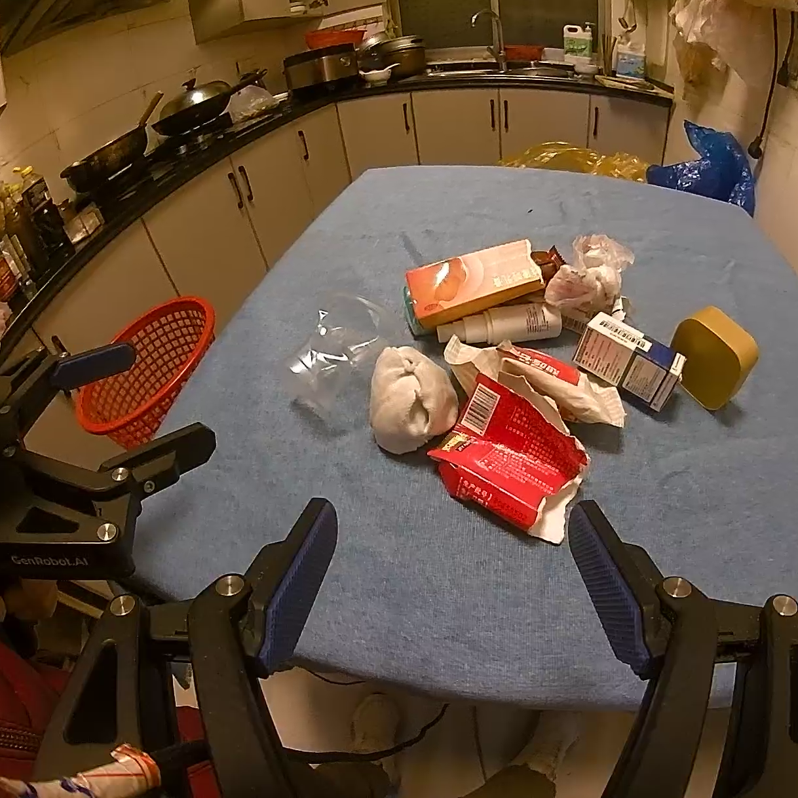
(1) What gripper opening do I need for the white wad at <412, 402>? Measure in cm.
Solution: 5.7
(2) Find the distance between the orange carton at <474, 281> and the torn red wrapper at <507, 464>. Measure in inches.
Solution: 5.7
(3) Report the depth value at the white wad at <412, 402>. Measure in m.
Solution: 0.237
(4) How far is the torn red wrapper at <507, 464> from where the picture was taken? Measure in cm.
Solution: 23.6
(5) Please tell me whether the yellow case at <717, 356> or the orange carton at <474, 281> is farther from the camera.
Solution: orange carton
